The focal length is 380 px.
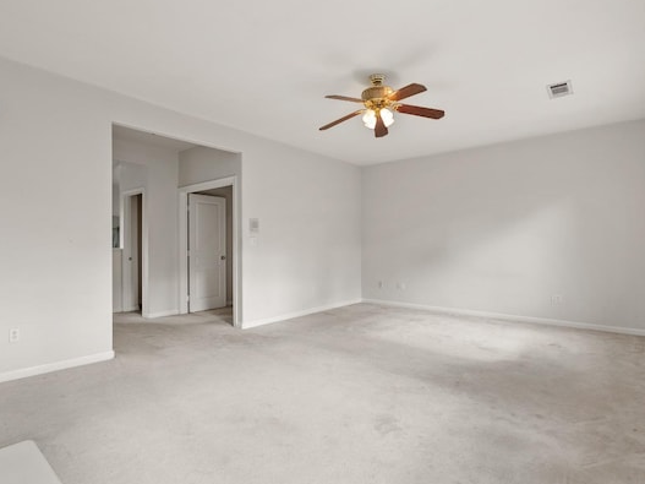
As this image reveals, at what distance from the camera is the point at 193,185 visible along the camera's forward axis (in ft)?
19.1

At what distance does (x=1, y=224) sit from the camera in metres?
3.09

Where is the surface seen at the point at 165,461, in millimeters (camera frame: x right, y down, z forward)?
(-816, 1140, 1952)

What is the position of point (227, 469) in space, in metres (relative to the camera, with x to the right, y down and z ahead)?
(-0.48, 1.14, 1.88)

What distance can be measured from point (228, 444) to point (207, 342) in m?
2.31

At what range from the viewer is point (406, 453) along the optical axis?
2011 mm

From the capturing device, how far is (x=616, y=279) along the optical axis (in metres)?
4.68

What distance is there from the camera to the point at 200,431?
226 centimetres

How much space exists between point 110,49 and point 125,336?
10.5ft

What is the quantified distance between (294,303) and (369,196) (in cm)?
256

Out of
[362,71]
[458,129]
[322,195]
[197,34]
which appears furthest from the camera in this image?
[322,195]

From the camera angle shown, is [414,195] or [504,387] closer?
[504,387]

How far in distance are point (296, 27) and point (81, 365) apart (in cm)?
343

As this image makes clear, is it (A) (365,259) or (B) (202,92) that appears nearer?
(B) (202,92)

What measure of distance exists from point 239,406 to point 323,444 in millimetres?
767

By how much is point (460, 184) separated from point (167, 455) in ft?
17.5

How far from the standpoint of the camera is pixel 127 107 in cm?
388

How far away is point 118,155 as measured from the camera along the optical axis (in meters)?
5.40

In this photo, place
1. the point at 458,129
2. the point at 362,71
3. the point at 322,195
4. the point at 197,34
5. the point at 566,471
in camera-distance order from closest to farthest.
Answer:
the point at 566,471
the point at 197,34
the point at 362,71
the point at 458,129
the point at 322,195

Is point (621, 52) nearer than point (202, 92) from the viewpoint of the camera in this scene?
Yes

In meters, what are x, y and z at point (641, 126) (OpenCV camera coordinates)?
(3.81, -1.37, 4.52)

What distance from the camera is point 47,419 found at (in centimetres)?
242

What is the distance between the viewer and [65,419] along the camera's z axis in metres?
2.42
